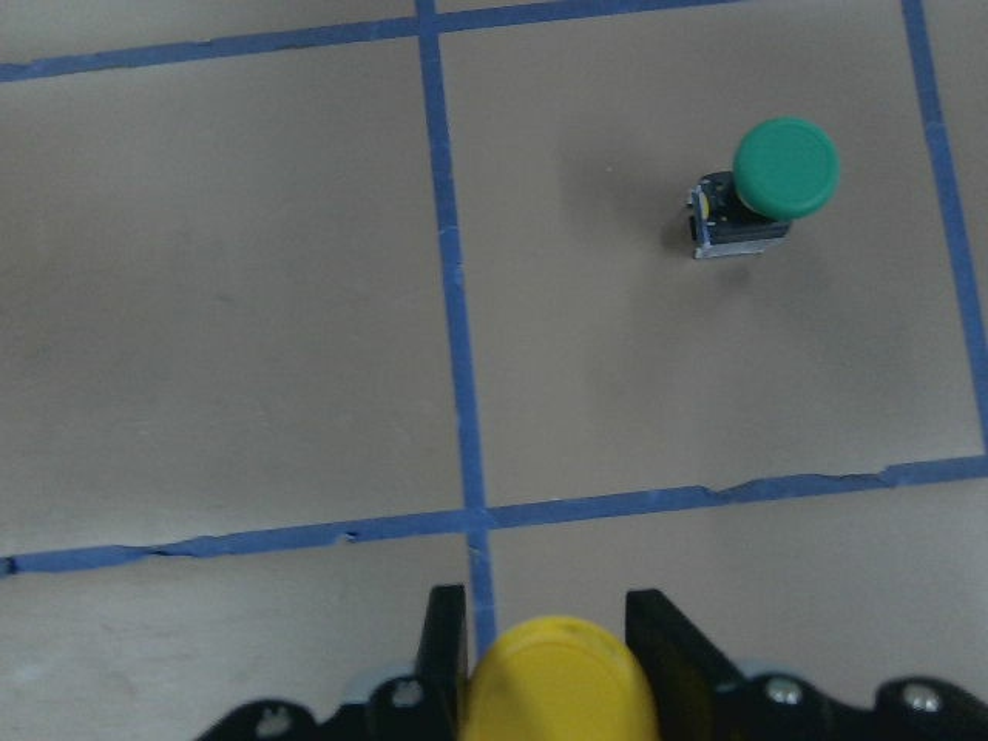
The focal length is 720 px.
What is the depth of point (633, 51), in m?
0.343
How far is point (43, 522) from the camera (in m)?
0.329
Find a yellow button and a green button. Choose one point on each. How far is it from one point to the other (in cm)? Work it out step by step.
Yellow button: pixel (558, 680), depth ~ 13.6 cm
Green button: pixel (788, 165), depth ~ 25.7 cm
Difference in the image plane ~ 16.1 cm
Depth difference = 25.7 - 13.6 = 12.1 cm
Straight-line distance = sqrt(difference in the image plane**2 + depth difference**2) = sqrt(16.1**2 + 12.1**2) = 20.1 cm
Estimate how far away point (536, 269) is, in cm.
33.4
